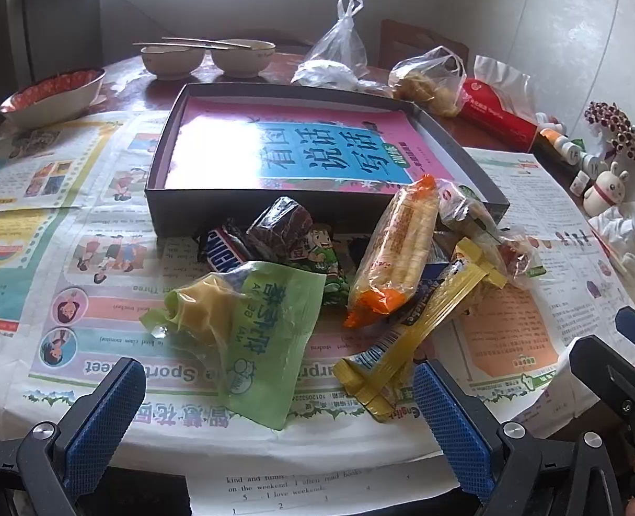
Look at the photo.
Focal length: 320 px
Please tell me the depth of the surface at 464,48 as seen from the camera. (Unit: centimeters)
108.1

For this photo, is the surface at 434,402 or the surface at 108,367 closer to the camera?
surface at 434,402

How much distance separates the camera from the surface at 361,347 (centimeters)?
18.4

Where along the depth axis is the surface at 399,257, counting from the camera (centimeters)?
16.4

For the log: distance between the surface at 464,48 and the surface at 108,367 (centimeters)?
155.3

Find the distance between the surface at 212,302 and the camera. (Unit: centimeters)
14.9

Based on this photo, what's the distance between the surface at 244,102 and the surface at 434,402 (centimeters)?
37.9

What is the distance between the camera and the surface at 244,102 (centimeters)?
35.9

